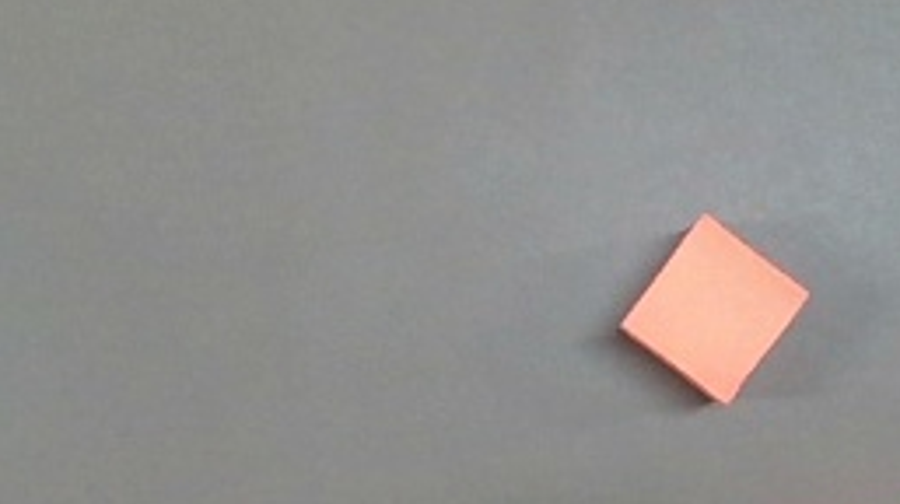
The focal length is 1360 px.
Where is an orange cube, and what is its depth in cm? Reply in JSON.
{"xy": [719, 306], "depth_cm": 59.9}
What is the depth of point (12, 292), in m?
0.65
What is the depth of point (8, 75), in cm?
64.6
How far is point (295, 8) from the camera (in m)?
0.65
